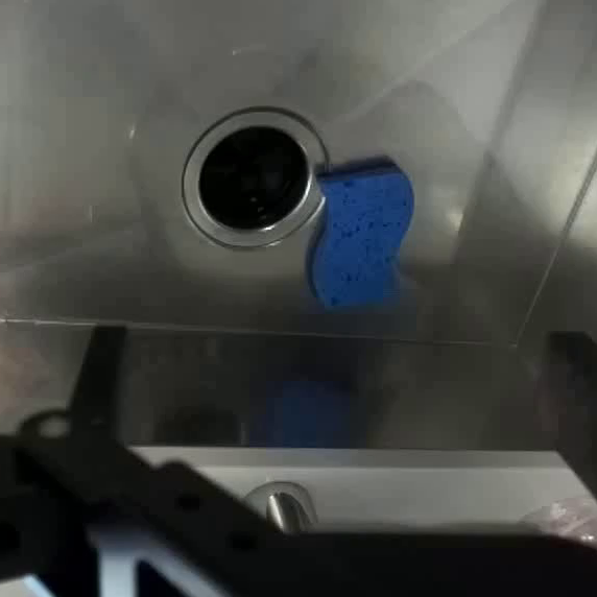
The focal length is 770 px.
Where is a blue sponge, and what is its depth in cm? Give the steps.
Location: (371, 195)
Edges: (321, 231), (402, 240)
Size in the image = sqrt((402 - 321)**2 + (240 - 231)**2) = 81 px
Physical size ~ 6.3 cm
Depth = focal length * physical size / size in the image = 770 * 6.3 / 81 = 59.9 cm
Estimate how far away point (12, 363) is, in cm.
55.3
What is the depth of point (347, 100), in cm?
52.3
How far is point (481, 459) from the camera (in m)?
0.54
